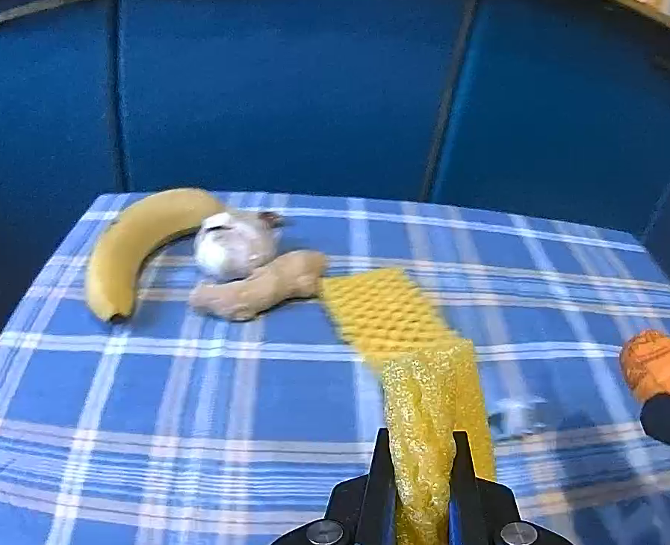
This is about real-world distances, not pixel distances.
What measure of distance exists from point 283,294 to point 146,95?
1.019 ft

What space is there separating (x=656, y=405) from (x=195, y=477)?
0.204 metres

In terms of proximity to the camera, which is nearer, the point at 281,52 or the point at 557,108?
the point at 281,52

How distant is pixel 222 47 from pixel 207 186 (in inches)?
6.42

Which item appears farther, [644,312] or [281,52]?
[281,52]

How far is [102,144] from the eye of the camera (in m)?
0.460

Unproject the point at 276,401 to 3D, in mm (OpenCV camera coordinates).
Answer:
(-32, 67, 235)

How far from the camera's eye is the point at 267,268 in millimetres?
291

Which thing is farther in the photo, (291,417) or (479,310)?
(479,310)

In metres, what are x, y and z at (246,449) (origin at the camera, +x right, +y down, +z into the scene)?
(-0.046, 0.084, 0.211)

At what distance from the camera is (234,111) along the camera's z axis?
18.80 inches

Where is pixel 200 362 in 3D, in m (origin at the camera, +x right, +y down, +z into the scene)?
(-0.078, 0.049, 0.253)

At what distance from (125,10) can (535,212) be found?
61.0cm

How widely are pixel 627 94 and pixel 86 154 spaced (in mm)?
706

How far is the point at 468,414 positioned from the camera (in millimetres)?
111

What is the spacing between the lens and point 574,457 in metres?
0.210

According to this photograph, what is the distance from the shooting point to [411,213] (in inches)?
15.72

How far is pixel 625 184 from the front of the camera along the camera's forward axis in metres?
0.638

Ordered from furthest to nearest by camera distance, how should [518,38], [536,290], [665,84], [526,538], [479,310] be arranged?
1. [665,84]
2. [518,38]
3. [536,290]
4. [479,310]
5. [526,538]

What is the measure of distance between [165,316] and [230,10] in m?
0.317

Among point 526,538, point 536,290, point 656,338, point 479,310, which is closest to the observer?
point 526,538

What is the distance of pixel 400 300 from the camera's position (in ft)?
0.901

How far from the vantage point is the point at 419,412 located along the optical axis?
4.01 inches
